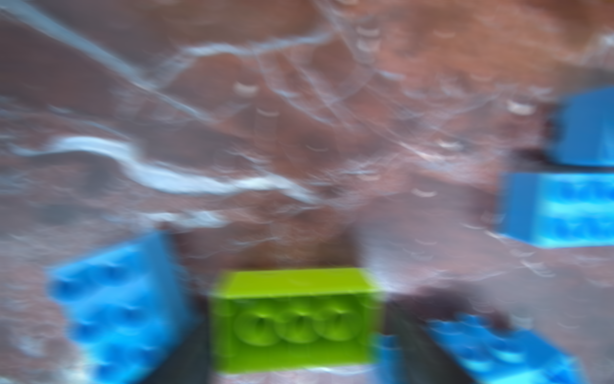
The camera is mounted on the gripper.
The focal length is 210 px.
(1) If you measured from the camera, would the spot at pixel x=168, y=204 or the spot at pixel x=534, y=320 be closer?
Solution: spot at pixel x=168, y=204
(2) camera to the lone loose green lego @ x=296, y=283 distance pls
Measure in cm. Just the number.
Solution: 9.0
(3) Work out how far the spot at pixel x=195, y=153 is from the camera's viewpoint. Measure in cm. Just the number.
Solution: 9.7
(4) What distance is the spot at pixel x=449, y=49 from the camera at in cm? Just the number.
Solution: 10.3
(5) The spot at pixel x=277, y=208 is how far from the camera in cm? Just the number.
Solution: 10.4
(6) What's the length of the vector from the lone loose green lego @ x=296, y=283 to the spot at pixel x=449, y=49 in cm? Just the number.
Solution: 12.4
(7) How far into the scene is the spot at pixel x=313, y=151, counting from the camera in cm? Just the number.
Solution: 10.2
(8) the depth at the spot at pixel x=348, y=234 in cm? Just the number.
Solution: 10.9
